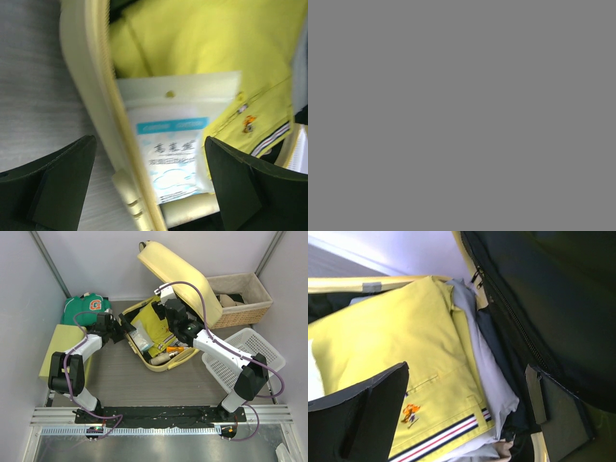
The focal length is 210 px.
Prompt: How much reach is still needed along the approach axis to get level with the shirt seen at <401, 339>? No need to be exact. Tell me briefly.
Response: 11 centimeters in the pointing direction.

Prompt: Identify whether the shirt seen at <401, 339> is left or right of the gripper in the image. Tell me briefly.
Response: Hmm, left.

